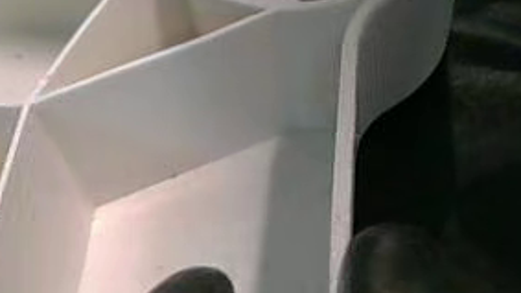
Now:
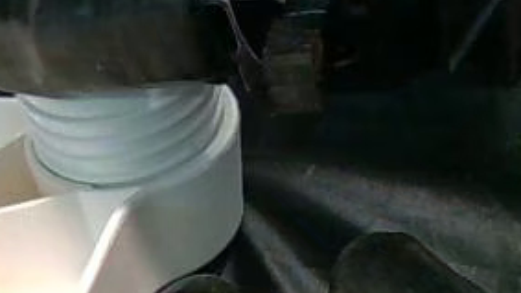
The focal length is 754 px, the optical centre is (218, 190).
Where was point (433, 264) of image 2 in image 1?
on the gripper
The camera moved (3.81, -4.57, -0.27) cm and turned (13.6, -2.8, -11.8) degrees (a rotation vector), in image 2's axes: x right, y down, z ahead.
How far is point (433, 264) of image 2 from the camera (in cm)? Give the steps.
Match in image 1: it moves with the camera, so can't triangulate
Depth: about 8.8 cm
